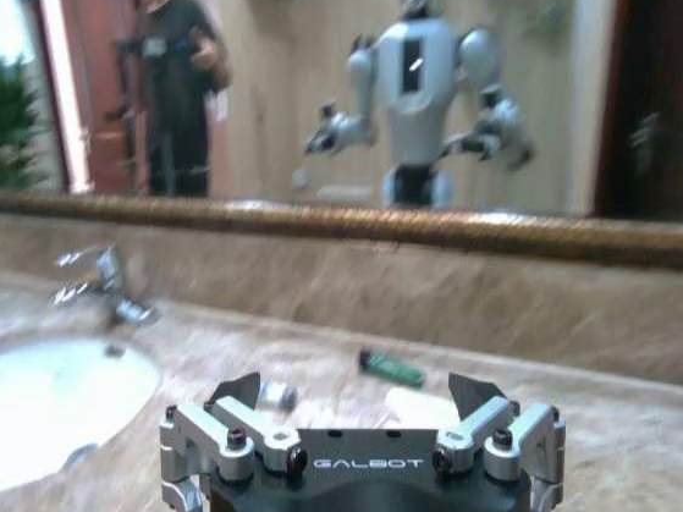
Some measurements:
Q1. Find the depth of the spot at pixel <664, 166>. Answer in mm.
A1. The camera is 1319 mm from the spot at pixel <664, 166>.

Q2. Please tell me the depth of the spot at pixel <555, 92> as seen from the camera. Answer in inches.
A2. It's about 100.8 in away.

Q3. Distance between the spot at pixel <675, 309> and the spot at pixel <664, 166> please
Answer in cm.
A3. Best guess: 102.1 cm.

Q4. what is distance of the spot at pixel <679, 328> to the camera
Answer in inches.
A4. It's about 21.7 in away.

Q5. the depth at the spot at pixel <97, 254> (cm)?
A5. It's roughly 75.2 cm from the lens.

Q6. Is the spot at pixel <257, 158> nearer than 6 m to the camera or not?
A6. yes

